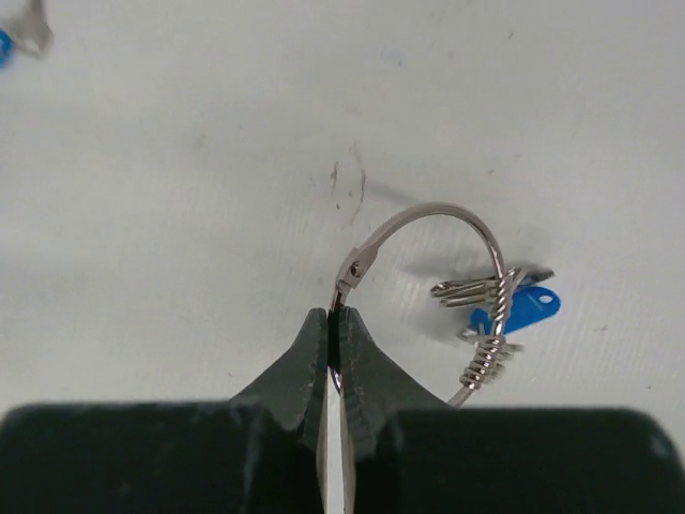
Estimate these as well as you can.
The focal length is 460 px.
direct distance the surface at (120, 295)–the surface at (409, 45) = 0.215 metres
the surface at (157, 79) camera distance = 0.258 metres
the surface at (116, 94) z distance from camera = 0.260 metres
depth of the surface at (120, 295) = 0.267 metres
